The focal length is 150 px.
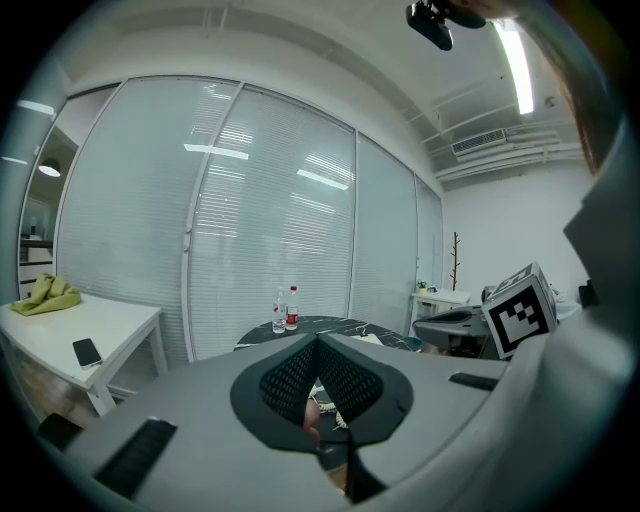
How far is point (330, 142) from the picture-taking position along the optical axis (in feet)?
3.477

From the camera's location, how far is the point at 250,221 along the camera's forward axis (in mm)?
809

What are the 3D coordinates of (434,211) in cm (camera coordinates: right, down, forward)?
(182.1, -69.6, 200.4)

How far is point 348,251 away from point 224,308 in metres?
0.920

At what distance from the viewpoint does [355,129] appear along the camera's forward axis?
1182 mm

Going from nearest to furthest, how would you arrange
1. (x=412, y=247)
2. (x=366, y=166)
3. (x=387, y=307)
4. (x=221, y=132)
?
(x=221, y=132)
(x=366, y=166)
(x=387, y=307)
(x=412, y=247)

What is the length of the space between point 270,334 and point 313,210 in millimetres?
791

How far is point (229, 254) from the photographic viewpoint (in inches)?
29.88

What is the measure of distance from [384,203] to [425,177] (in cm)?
130.4

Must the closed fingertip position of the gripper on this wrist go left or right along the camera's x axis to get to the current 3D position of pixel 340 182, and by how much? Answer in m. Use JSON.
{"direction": "right", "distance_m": 0.155}

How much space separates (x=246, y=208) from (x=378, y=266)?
114.1cm

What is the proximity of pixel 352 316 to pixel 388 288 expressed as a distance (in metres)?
0.499

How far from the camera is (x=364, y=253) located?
1.216 meters

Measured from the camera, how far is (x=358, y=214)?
1.181 m

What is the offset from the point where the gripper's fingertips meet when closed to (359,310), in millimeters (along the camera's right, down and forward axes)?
(326, 412, 1091)

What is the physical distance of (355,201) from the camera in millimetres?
1165

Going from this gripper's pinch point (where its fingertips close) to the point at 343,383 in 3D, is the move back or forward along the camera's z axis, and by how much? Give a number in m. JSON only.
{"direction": "back", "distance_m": 0.040}

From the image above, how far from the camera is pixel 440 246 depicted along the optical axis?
2.107 meters

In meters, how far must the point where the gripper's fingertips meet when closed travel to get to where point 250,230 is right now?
0.833

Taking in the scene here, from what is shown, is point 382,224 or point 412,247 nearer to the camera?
point 382,224

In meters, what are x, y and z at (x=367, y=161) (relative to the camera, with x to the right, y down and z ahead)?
(0.451, -0.888, 1.255)

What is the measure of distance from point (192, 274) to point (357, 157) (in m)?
1.498

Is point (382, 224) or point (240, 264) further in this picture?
point (382, 224)

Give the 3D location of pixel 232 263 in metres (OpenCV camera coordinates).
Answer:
(-0.483, 0.046, 0.766)

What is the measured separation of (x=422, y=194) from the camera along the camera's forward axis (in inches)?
70.91

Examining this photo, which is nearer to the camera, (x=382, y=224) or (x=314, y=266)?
(x=314, y=266)

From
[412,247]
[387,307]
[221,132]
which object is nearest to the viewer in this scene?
[221,132]
